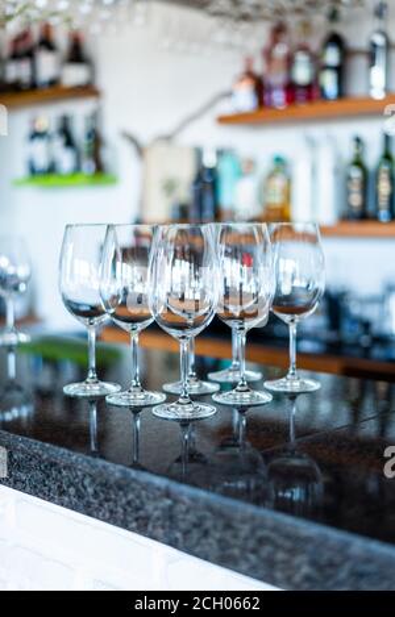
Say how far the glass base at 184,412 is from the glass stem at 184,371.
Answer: 50 millimetres.
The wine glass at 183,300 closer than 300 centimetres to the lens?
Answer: Yep.
